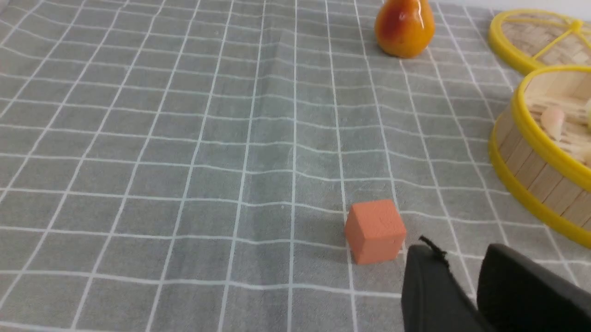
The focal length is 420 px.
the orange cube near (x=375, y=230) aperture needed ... 0.050 m
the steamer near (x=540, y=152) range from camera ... 0.378 m
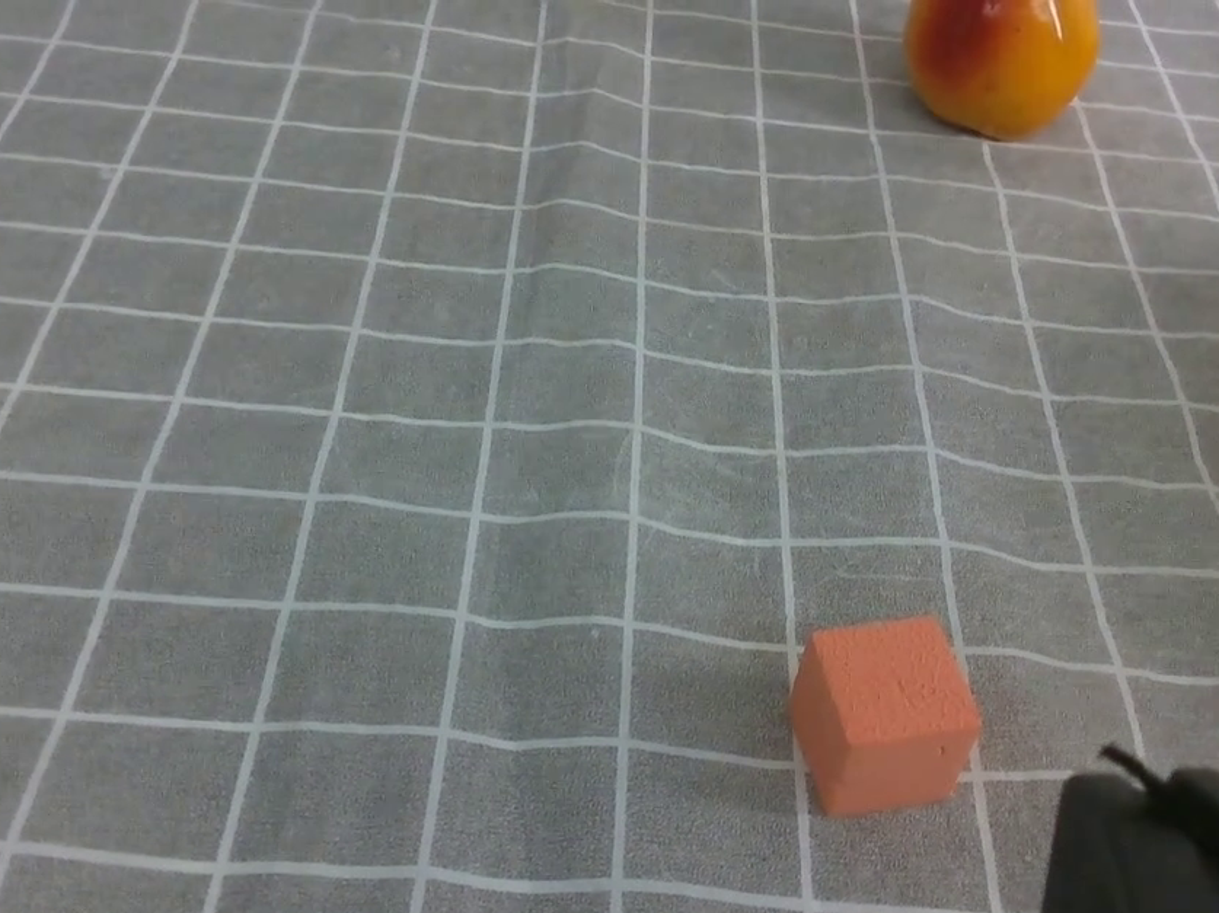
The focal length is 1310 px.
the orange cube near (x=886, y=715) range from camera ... 0.322 m
